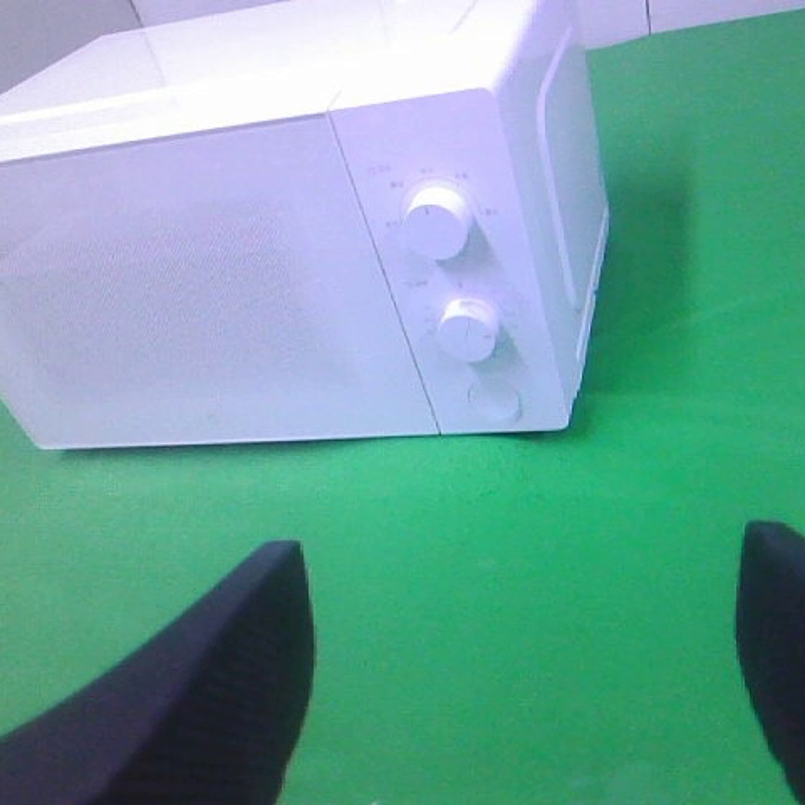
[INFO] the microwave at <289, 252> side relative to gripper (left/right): Left.
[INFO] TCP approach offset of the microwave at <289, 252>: 0.39 meters.
